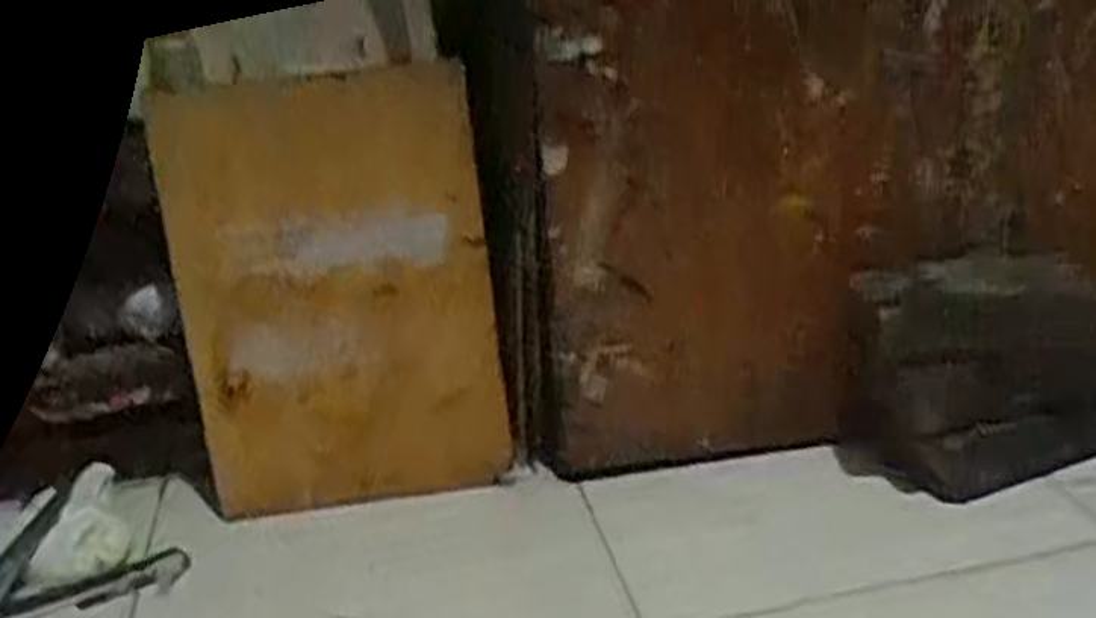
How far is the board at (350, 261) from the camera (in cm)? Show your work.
Edges: (296, 80), (353, 503)
True size ≈ 38.8 cm
Size in the image = √((353 - 296)² + (503 - 80)²) = 427 px
Focal length ≈ 1150 px
Depth = focal length × true size / size in the image = 1150 × 38.8 / 427 = 104.5 cm
